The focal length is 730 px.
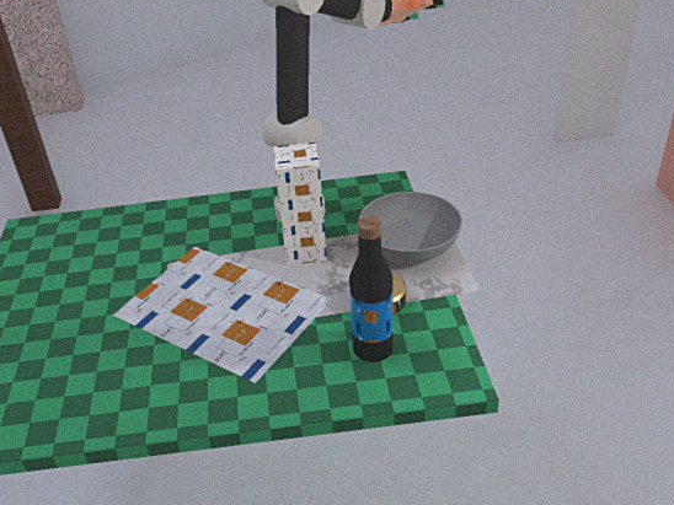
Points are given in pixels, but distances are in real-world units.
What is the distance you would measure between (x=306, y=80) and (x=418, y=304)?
1.356 ft

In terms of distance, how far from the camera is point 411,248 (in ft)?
4.204

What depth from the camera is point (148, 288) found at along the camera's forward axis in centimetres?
123.8

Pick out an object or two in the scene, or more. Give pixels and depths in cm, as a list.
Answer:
- bottle [372,296]: 100.1 cm
- bowl [415,225]: 132.5 cm
- box [300,203]: 119.3 cm

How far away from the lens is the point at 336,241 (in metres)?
1.316

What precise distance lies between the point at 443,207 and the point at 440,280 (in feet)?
0.503

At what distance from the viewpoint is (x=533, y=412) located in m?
2.130

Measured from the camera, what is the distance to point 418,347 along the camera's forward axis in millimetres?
1100

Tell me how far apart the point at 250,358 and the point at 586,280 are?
5.791 ft

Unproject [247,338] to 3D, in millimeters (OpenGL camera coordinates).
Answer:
(-138, -134, -1130)

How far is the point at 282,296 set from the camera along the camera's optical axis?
1.204 meters

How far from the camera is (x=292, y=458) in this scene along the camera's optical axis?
2.034m

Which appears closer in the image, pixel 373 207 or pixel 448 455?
pixel 373 207

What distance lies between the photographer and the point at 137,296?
4.008 feet

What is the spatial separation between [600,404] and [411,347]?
4.117 ft

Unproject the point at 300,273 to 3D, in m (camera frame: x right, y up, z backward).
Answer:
(-0.062, -0.036, -1.250)

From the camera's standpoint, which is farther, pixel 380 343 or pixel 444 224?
pixel 444 224
